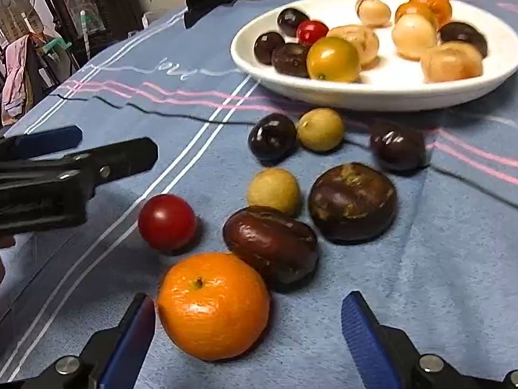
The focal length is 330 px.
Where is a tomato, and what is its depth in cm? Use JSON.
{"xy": [166, 221], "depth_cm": 16.1}
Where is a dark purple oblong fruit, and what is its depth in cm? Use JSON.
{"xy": [274, 243], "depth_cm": 12.6}
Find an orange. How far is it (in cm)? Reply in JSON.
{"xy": [214, 302], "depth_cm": 11.3}
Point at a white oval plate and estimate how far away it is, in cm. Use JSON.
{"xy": [406, 94], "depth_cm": 15.8}
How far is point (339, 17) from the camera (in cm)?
31.2
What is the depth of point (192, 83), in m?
0.305
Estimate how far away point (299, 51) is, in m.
0.232
